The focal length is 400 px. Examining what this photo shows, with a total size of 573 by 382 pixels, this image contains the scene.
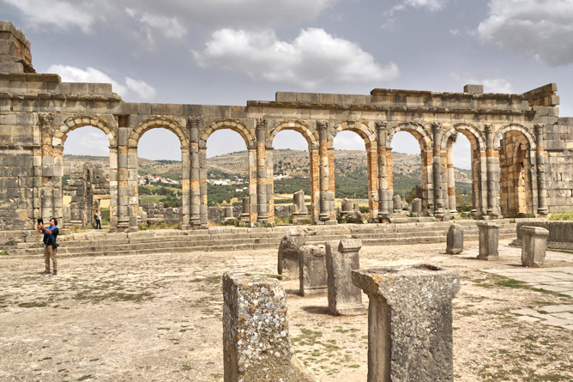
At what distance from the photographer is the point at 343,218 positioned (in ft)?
64.2

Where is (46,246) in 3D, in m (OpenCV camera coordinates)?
(-6.08, 1.42, 10.47)

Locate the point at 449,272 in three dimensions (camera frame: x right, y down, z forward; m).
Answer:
(1.24, 0.62, 3.02)

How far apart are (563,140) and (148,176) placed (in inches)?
2739

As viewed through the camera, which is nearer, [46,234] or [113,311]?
[113,311]

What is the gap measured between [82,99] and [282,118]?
8245mm

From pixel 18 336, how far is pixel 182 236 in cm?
1081

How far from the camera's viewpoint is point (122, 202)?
655 inches

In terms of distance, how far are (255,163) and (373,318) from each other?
1520cm

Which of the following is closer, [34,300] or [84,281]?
[34,300]

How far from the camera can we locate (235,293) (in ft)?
7.88

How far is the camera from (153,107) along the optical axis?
17248mm

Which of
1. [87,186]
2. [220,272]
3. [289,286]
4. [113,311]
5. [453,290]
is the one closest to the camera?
[453,290]

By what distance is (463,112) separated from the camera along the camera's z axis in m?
19.4

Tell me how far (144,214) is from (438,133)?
57.7 ft

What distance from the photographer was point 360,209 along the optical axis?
1214 inches

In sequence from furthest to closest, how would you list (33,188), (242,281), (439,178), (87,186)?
(87,186) > (439,178) > (33,188) > (242,281)

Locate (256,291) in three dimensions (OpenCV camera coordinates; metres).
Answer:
(-0.18, 0.59, 2.39)

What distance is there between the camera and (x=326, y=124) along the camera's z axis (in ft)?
60.4

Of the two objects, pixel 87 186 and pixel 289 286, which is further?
pixel 87 186

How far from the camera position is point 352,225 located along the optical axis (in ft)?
58.0

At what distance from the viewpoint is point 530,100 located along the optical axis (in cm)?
2141

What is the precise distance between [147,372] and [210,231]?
12738 mm
